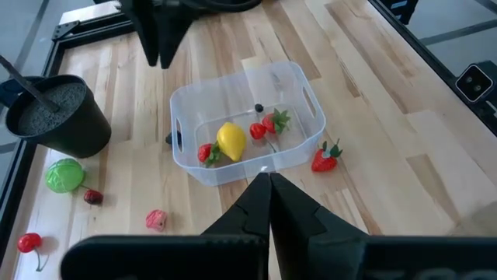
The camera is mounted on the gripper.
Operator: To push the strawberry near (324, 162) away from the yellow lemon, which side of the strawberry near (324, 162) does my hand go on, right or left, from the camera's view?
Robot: Left
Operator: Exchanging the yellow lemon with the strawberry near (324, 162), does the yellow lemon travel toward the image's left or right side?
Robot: Right
